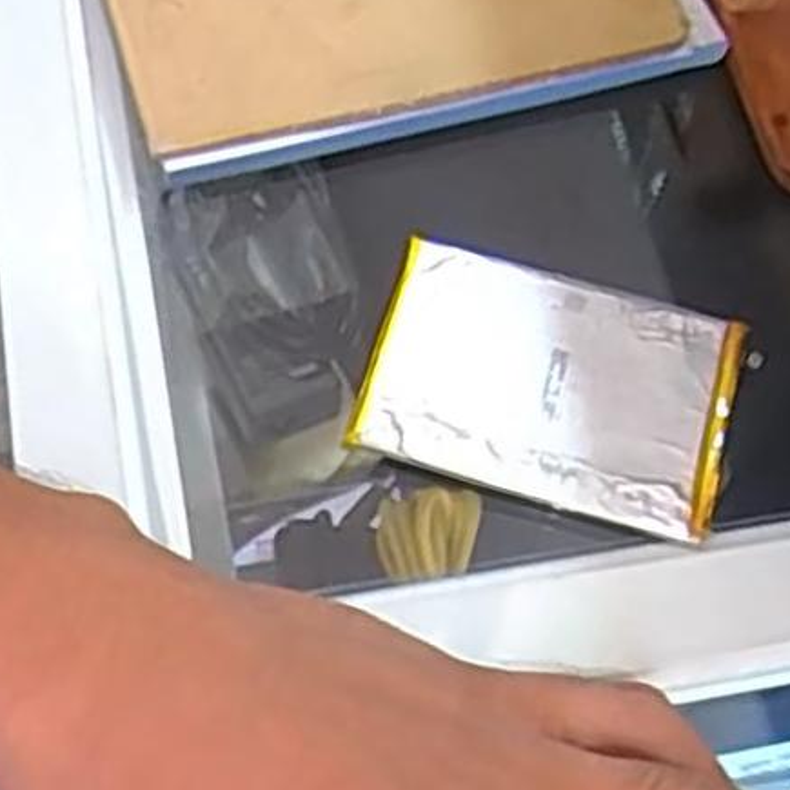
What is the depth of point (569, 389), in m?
0.316
